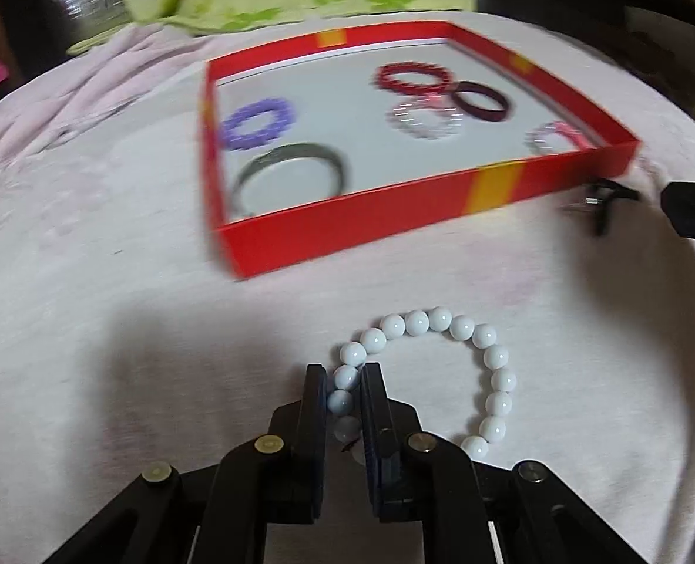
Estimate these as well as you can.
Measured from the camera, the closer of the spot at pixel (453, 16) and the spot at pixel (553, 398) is the spot at pixel (553, 398).
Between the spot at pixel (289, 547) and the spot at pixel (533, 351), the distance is 113 millimetres.
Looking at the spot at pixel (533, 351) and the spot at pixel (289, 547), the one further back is the spot at pixel (533, 351).
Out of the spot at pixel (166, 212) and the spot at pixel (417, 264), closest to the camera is the spot at pixel (417, 264).
